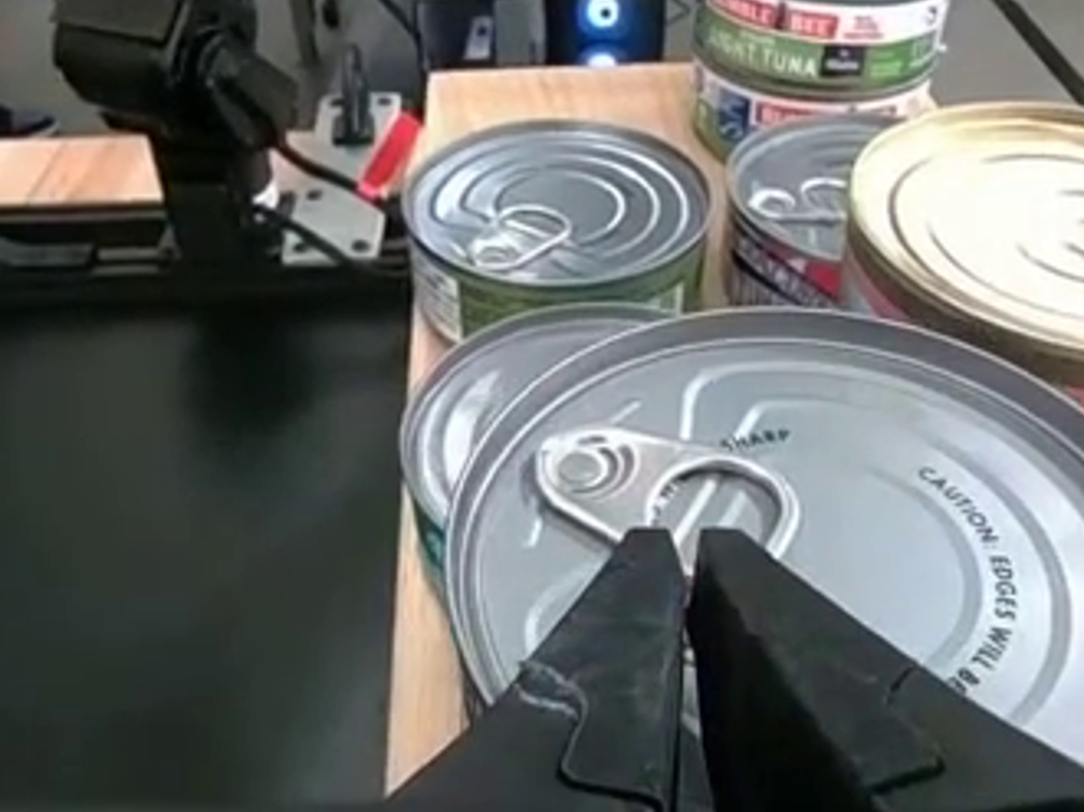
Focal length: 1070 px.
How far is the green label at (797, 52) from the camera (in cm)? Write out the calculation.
Actual span ≈ 7.5 cm
Endpoints: (698, 42), (930, 66)
Apparent span = √((930 - 698)² + (66 - 42)²) = 233 px
Depth = focal length × actual span / apparent span = 1070 × 7.5 / 233 = 34.4 cm
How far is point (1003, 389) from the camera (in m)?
0.140
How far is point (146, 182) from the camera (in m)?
0.644
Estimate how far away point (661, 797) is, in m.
0.060
